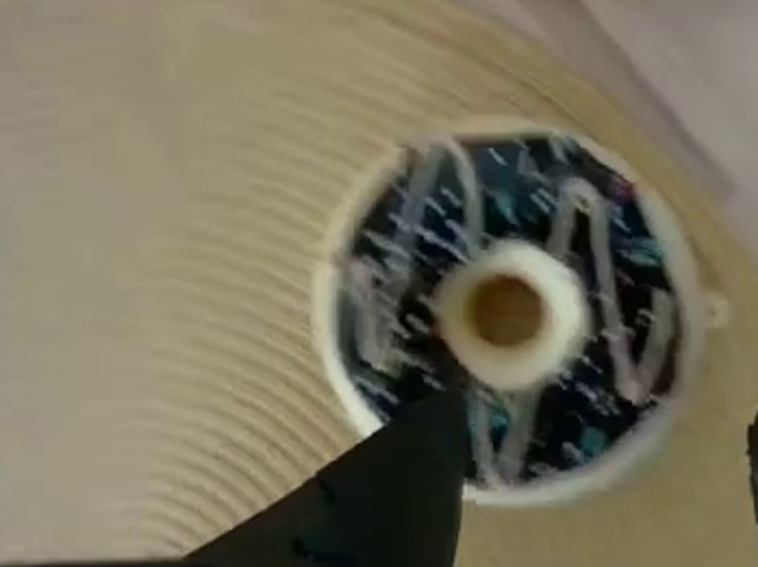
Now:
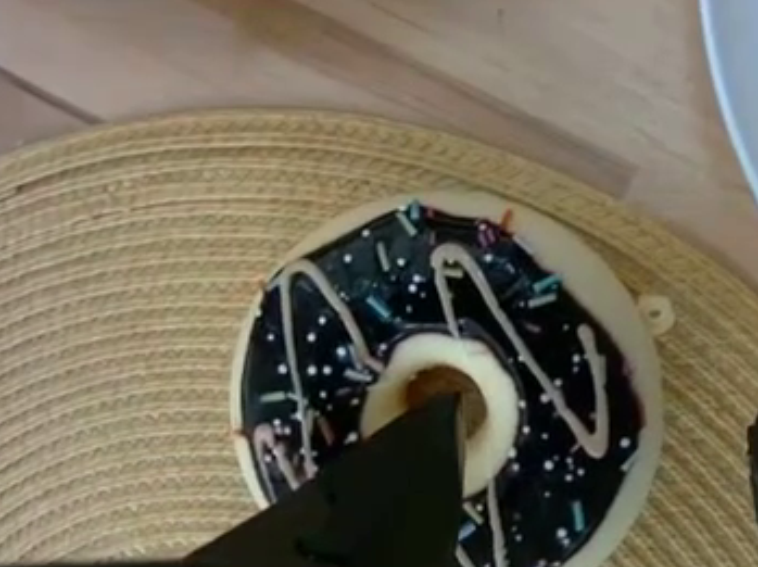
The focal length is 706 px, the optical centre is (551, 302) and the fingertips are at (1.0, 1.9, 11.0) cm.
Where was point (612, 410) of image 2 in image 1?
[660, 370]
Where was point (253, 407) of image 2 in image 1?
[355, 238]
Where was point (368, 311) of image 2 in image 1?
[494, 206]
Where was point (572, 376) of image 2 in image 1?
[636, 328]
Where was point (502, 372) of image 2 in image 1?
[579, 301]
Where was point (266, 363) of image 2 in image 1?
[386, 211]
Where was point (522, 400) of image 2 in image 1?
[592, 333]
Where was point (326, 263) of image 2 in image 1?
[479, 154]
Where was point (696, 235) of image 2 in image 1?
out of view
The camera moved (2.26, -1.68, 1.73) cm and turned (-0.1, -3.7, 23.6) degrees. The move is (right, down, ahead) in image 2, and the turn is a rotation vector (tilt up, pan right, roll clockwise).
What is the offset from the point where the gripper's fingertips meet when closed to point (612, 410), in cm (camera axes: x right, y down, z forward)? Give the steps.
Same point in image 1: (660, 370)
Lens distortion: small
Corrected for the turn = (660, 370) rotated by (0.1, 3.7, -23.6) degrees = (724, 310)
Shift in x = 724 - 612 = 112 px
Pixels from centre = 724 - 551 = 173 px
Depth = (focal length × move right - pixels from centre × move ahead) / shift = (706 × 2.26 - 173 × 1.73) / 112 = (1595.56 - 299.29) / 112 = 1296.27 / 112 = 11.6 cm
Right of the camera = (x - centre x) × depth / focal length = (612 - 551) × 11.6 / 706 = 1.0 cm
Down from the camera = (y - centre y) × depth / focal length = (410 - 302) × 11.6 / 706 = 1.8 cm
Offset = (right, down, depth) - fingertips = (1.0, 1.8, 11.6) - (1.0, 1.9, 11.0) = (0.0, -0.1, 0.6) cm
Between the fingers? maybe
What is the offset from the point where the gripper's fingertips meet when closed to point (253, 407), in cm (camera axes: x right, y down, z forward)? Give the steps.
Same point in image 1: (355, 238)
Lens distortion: small
Corrected for the turn = (355, 238) rotated by (0.1, 3.7, -23.6) degrees = (393, 311)
Shift in x = 393 - 253 = 140 px
Pixels from centre = 393 - 551 = -158 px
Depth = (focal length × move right - pixels from centre × move ahead) / shift = (706 × 2.26 - (-158) × 1.73) / 140 = (1595.56 - (-273.34)) / 140 = 1868.9 / 140 = 13.3 cm
Right of the camera = (x - centre x) × depth / focal length = (253 - 551) × 13.3 / 706 = -5.6 cm
Down from the camera = (y - centre y) × depth / focal length = (407 - 302) × 13.3 / 706 = 2.0 cm
Offset = (right, down, depth) - fingertips = (-5.6, 2.0, 13.3) - (1.0, 1.9, 11.0) = (-6.6, 0.1, 2.3) cm
Between the fingers? no
